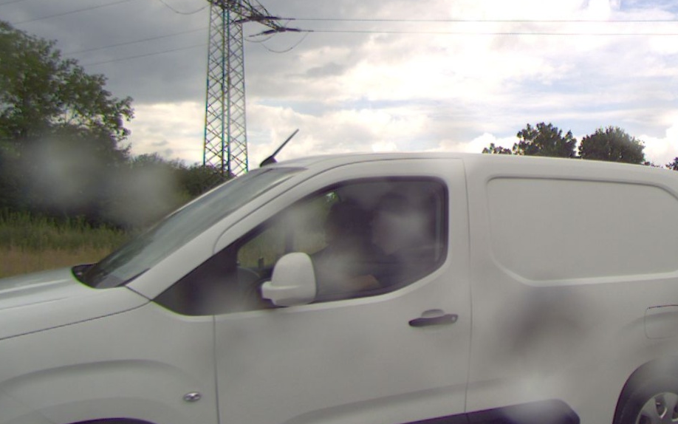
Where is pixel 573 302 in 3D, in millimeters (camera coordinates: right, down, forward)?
(1168, 440, 3502)

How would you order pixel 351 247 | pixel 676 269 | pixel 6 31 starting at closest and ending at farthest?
pixel 351 247, pixel 676 269, pixel 6 31

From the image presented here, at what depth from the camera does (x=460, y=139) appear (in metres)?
3.39

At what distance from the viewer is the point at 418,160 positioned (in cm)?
421

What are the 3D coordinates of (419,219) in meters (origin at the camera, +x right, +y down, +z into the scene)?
(0.37, 0.03, 3.34)

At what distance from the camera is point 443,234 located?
3.38 meters

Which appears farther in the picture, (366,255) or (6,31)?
(6,31)

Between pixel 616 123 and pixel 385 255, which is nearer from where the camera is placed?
pixel 385 255

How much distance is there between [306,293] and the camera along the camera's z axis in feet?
10.2

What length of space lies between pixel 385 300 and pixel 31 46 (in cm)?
4606

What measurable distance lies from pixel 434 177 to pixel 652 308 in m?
1.35

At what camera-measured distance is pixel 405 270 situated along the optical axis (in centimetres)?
327

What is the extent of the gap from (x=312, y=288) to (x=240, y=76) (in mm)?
56232

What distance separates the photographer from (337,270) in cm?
321

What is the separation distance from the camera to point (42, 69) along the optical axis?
141ft

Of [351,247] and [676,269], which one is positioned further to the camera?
[676,269]

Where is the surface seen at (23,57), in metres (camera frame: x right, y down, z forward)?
(-15.66, -7.53, 40.83)

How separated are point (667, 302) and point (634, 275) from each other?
27 cm

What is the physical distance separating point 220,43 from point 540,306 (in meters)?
57.7

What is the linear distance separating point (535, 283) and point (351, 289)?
0.94 meters

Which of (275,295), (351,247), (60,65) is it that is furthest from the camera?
(60,65)

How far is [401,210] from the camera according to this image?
10.8ft

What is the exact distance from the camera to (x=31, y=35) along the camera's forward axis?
150 feet
